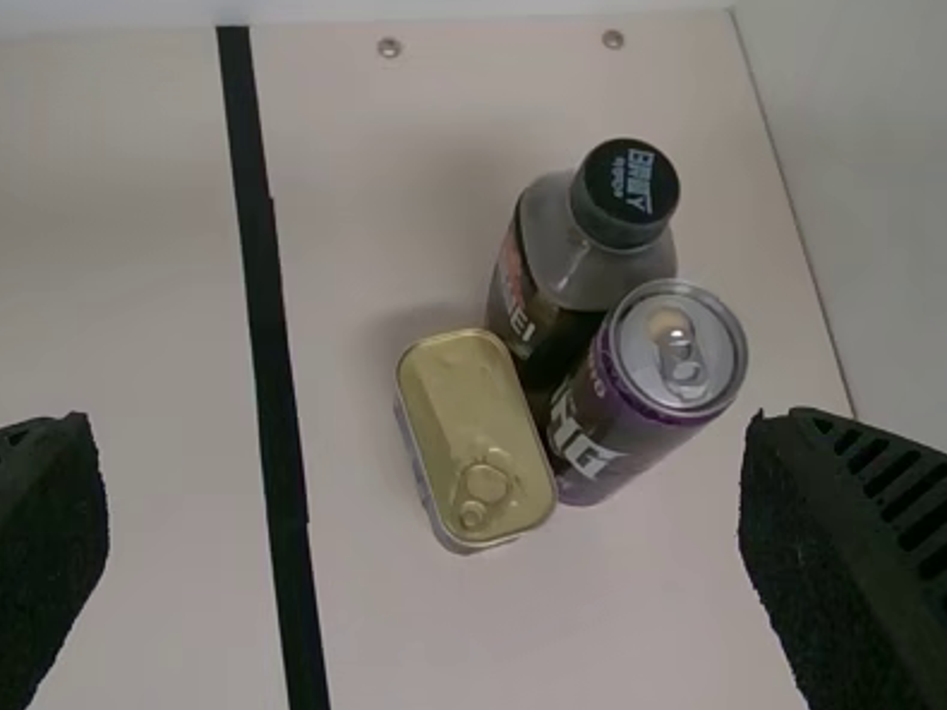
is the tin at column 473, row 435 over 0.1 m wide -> No.
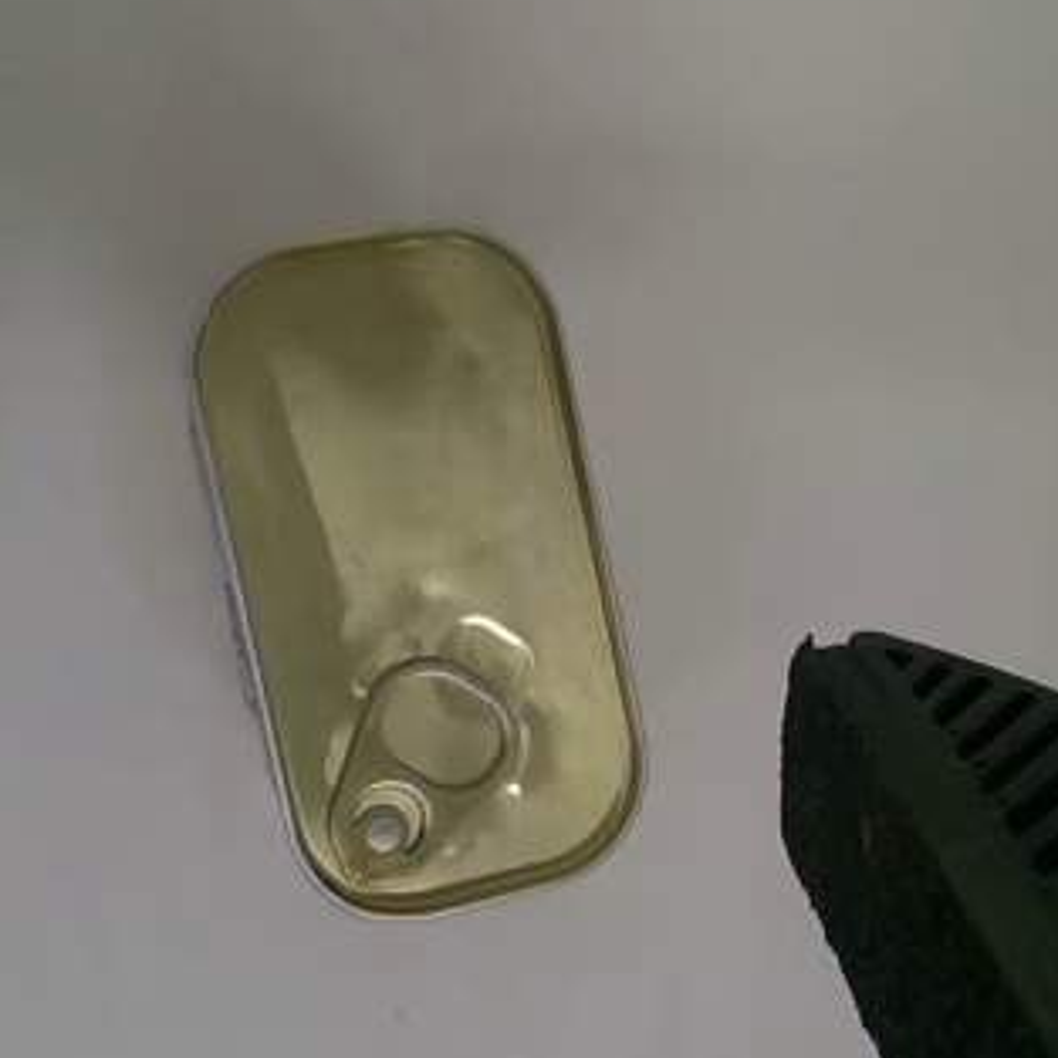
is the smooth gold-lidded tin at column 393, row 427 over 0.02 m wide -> Yes.
